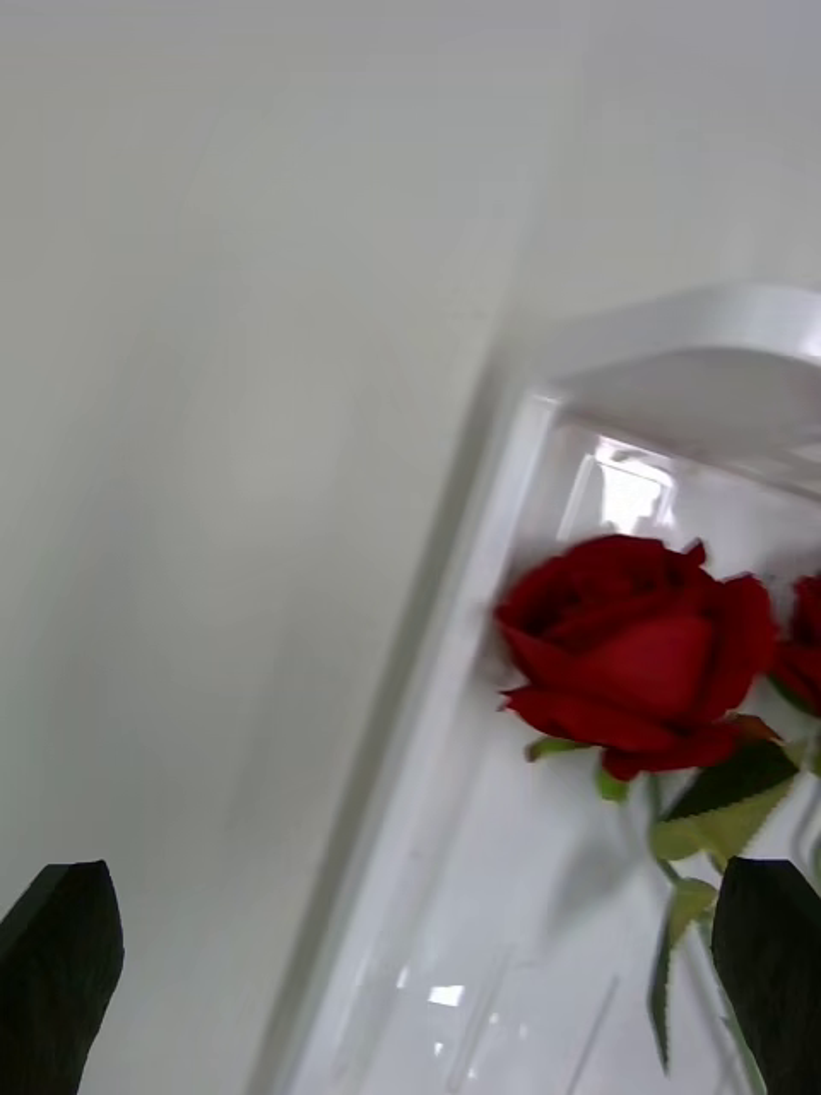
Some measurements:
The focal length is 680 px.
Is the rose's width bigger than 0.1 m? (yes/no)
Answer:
no
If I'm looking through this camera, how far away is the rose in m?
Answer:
Estimated at 0.192 m.
